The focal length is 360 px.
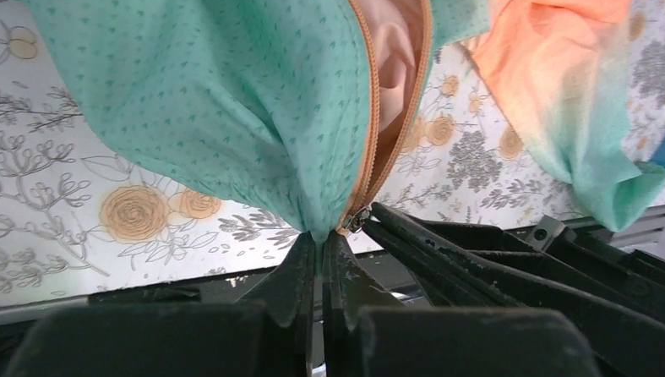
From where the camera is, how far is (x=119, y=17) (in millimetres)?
156

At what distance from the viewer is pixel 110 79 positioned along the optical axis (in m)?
0.161

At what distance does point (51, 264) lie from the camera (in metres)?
0.217

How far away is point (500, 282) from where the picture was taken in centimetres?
12.1

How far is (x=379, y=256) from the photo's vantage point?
1.138ft

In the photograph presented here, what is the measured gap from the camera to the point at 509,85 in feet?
1.104

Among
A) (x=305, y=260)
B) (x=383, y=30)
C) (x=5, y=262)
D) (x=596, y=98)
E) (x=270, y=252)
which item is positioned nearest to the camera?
(x=305, y=260)

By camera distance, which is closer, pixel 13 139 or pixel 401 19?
pixel 401 19

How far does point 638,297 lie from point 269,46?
0.534 feet

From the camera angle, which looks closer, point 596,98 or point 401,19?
point 401,19

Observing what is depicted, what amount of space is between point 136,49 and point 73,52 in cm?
2.5

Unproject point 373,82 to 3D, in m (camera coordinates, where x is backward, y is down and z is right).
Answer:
(-0.128, -0.037, 0.014)

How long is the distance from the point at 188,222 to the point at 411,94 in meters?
0.178

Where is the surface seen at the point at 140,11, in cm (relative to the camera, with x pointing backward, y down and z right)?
(-15.8, -7.7, -8.4)

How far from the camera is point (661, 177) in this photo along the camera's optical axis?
0.503 meters

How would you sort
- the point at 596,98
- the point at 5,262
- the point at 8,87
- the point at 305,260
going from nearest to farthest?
the point at 305,260
the point at 8,87
the point at 5,262
the point at 596,98

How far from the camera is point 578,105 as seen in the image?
38.8 centimetres

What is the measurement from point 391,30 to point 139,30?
0.109 metres

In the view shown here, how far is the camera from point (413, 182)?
33.5cm

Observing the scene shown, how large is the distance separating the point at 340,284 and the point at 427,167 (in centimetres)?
26.7

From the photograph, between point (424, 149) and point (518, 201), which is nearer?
point (424, 149)

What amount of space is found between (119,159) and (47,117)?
0.040 metres

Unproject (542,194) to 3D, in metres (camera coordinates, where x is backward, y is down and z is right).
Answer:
(-0.444, 0.008, 0.257)
